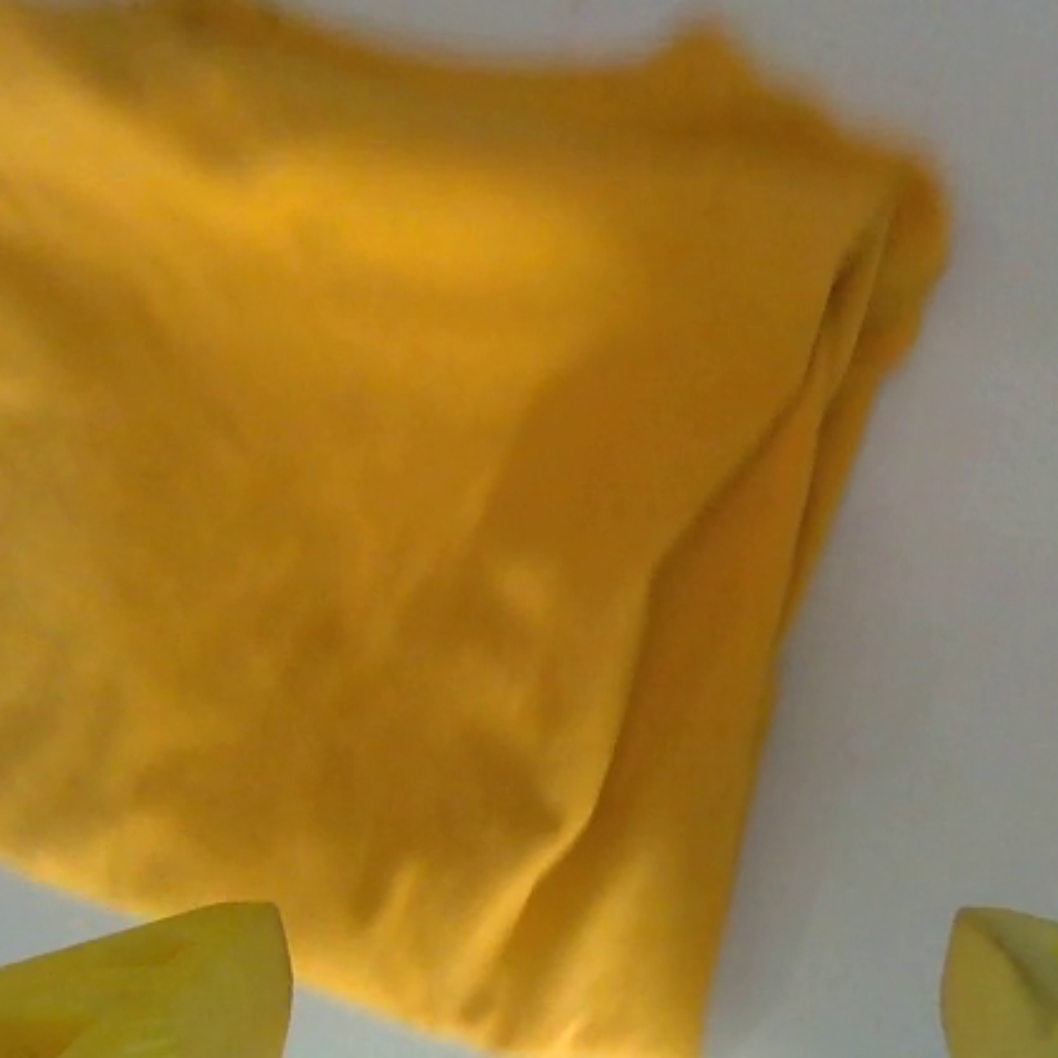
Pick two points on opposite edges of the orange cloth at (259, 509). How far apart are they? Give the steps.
Physical span: about 22.0 cm
Edges: (137, 908), (398, 57)
Span in the image = sqrt((398 - 137)^2 + (908 - 57)^2) = 890 px
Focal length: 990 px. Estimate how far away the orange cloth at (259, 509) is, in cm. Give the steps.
Depth = focal length * physical span / span in the image = 990 * 22.0 / 890 = 24.5 cm
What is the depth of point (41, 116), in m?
0.22
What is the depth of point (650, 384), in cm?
21.9
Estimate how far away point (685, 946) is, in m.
0.23
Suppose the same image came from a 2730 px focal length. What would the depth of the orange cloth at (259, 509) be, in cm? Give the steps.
Depth = focal length * physical span / span in the image = 2730 * 22.0 / 890 = 67.5 cm
